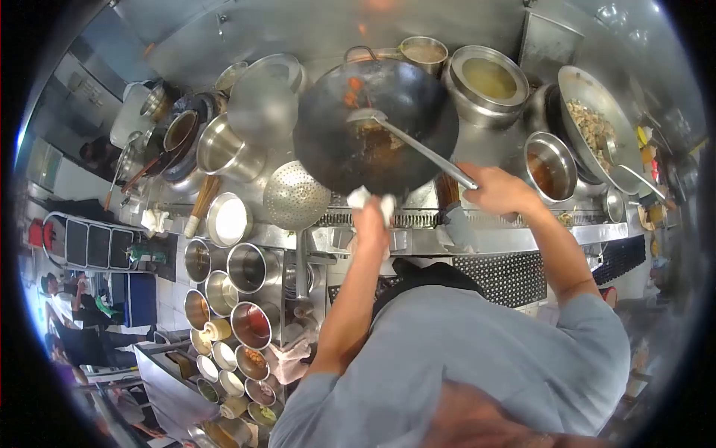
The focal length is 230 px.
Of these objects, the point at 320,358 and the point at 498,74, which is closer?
the point at 320,358

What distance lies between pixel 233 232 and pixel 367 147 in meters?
0.507

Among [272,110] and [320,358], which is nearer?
[320,358]

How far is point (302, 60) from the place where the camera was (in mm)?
1019

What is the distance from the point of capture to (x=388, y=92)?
2.086 ft

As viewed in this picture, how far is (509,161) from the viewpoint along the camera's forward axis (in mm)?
697

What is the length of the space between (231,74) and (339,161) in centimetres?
80.4

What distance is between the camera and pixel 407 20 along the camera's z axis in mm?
823

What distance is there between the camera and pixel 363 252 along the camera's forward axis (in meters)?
0.408

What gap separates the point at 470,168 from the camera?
0.355 metres

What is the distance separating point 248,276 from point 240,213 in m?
0.211

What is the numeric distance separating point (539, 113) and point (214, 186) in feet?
4.438

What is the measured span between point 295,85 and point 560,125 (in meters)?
1.058

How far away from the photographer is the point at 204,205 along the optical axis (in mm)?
753

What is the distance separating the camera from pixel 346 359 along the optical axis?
0.319 m

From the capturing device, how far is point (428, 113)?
1.921 ft

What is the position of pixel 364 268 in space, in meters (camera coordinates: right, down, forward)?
(-0.003, 0.117, 0.396)

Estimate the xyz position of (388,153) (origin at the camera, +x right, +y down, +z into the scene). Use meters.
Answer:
(0.066, -0.141, 0.654)

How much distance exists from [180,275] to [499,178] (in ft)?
7.705

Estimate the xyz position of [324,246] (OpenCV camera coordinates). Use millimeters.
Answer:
(-126, 134, 687)
